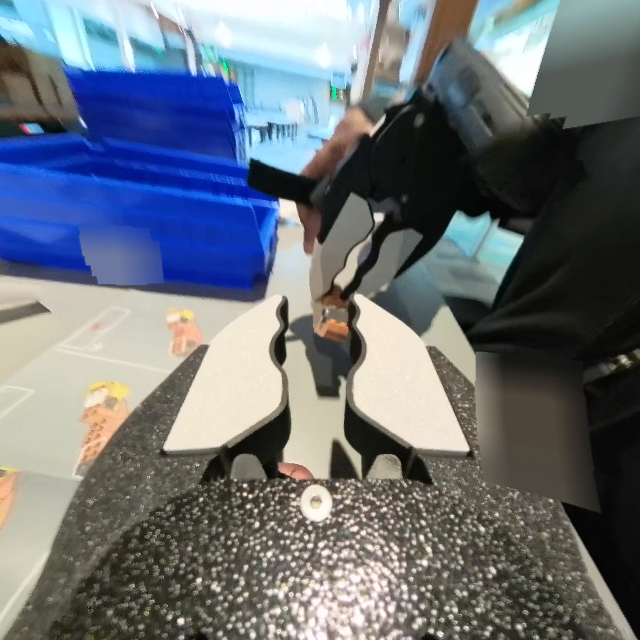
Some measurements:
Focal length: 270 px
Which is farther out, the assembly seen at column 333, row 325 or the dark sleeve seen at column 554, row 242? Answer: The dark sleeve.
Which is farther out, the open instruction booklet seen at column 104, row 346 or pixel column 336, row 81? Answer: Pixel column 336, row 81.
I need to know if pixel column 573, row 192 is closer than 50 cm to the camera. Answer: Yes.
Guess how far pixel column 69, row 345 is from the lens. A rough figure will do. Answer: Approximately 21 cm.
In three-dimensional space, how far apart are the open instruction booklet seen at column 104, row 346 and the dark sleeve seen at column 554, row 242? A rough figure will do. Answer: Approximately 41 cm.
